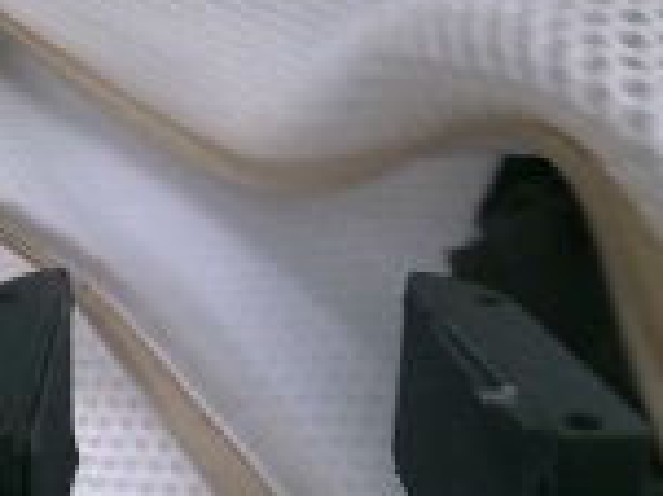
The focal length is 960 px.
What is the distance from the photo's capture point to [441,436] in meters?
0.091

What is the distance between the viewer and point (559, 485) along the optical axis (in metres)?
0.074

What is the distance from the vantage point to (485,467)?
0.272ft

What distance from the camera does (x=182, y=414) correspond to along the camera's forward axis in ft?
0.550

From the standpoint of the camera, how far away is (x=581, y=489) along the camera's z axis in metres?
0.074

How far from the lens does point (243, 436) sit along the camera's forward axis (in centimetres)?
16.4

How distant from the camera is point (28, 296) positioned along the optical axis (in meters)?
0.094
